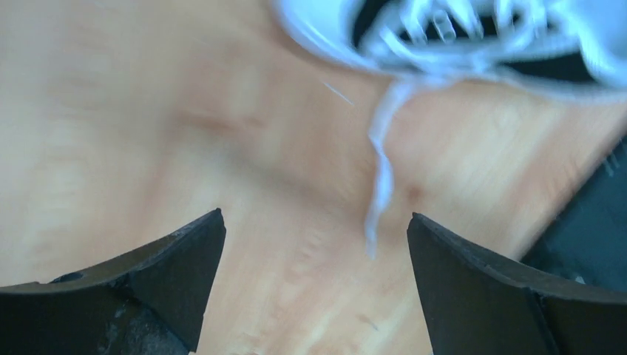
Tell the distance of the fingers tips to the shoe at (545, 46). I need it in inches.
6
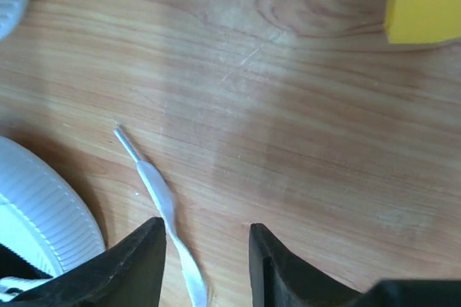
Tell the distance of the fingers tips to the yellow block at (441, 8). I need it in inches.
4
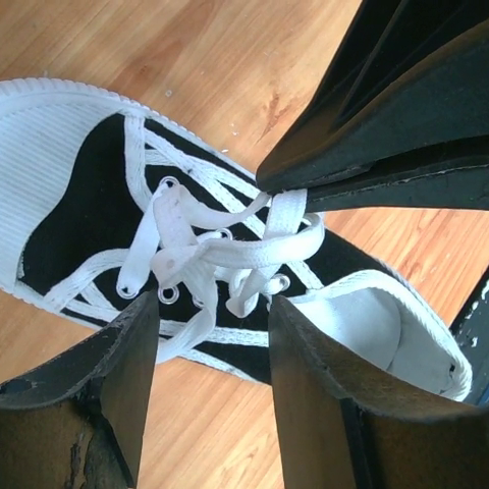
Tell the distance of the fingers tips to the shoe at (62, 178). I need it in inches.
3
